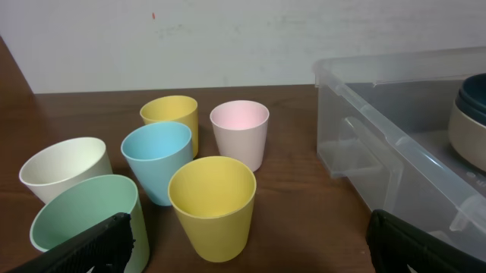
Considering only the image's vertical axis, the way the container seen at (389,93) lies from the yellow cup seen at (213,183) is up.
To reach the green cup seen at (103,196), the container seen at (389,93) would have to move horizontally in the image, toward the left.
For the yellow cup seen at (213,183) to get to the container seen at (389,93), it must be dragged across the image to the right.
the depth move for the green cup seen at (103,196) to reach the container seen at (389,93), relative to the camera, is farther
Looking at the image, the container seen at (389,93) is positioned relative to the green cup seen at (103,196) in this vertical direction: up.
